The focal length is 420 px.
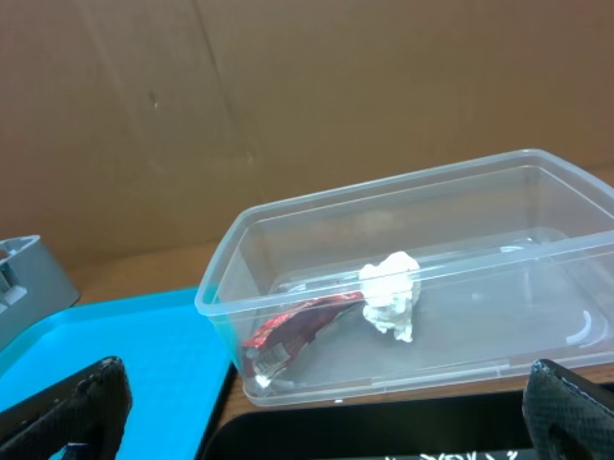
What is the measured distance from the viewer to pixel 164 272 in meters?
0.619

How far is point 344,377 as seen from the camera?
1.078 feet

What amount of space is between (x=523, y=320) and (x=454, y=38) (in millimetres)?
376

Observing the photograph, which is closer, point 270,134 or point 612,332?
point 612,332

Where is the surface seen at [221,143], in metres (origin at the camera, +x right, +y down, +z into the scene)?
(-0.121, -0.124, 0.602)

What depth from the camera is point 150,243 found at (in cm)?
69.5

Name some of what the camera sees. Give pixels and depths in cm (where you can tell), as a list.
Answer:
- wrapper [305, 325]: 29.6 cm
- clear bin [431, 192]

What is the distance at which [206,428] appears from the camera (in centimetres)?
32.3

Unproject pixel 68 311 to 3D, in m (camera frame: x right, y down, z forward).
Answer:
(-0.304, 0.104, 0.541)

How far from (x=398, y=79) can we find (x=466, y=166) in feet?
0.613

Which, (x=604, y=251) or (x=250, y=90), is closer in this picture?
(x=604, y=251)

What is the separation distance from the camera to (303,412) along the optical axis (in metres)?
0.268

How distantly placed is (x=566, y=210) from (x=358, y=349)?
0.740 feet

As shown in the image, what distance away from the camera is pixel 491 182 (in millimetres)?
416

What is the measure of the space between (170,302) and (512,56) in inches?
20.79

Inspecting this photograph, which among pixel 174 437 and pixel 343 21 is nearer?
pixel 174 437

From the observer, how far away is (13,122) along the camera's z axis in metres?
0.619

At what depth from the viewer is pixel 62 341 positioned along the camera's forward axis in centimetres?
50.7
